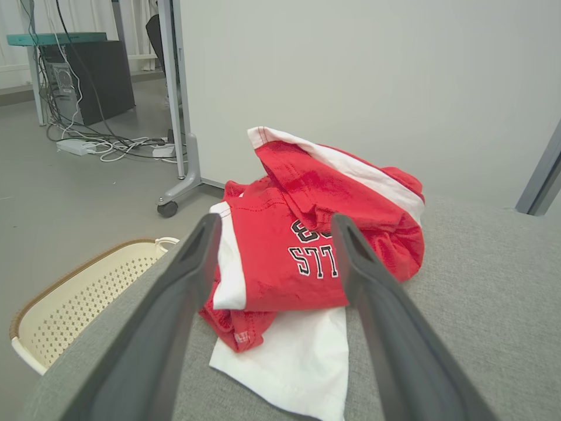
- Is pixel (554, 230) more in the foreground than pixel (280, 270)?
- no
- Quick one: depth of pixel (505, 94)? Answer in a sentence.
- The depth is 22.5 inches.
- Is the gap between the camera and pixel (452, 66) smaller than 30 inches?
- yes
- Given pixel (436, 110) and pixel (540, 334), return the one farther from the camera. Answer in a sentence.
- Pixel (436, 110) is farther.
